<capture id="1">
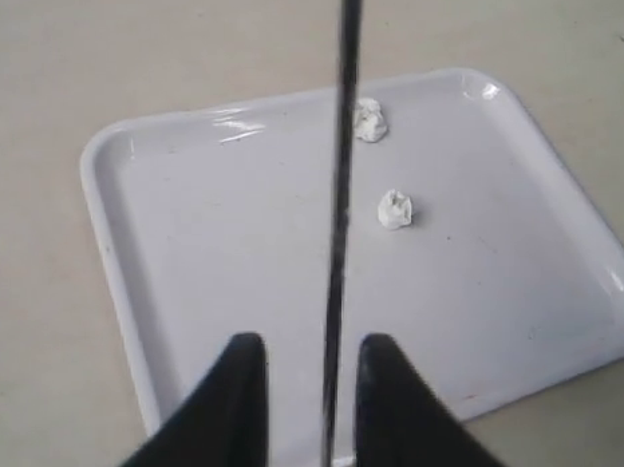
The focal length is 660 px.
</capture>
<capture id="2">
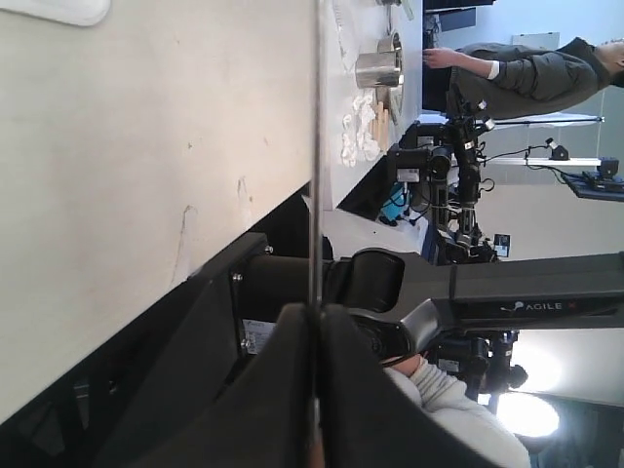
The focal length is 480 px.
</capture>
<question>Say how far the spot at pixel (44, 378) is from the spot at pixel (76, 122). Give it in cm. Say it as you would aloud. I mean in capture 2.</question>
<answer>Fifteen centimetres.</answer>
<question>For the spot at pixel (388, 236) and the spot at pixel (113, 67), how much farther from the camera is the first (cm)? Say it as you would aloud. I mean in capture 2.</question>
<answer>One hundred thirty-eight centimetres.</answer>
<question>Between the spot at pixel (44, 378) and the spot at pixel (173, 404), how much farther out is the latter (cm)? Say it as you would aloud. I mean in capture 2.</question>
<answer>Fourteen centimetres.</answer>
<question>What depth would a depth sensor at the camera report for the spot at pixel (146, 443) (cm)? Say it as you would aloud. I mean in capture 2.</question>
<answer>Forty centimetres.</answer>
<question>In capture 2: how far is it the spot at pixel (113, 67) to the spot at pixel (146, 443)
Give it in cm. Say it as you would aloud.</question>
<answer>Thirty centimetres.</answer>
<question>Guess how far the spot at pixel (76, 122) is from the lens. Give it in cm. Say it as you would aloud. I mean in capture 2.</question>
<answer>Thirty centimetres.</answer>
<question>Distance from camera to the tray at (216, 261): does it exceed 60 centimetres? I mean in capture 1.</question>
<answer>No.</answer>
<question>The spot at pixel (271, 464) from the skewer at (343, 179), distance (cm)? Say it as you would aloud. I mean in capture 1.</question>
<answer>Fifteen centimetres.</answer>
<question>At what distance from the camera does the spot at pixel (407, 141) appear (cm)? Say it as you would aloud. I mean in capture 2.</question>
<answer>Two hundred four centimetres.</answer>
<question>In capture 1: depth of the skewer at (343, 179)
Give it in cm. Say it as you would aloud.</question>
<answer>Thirty-six centimetres.</answer>
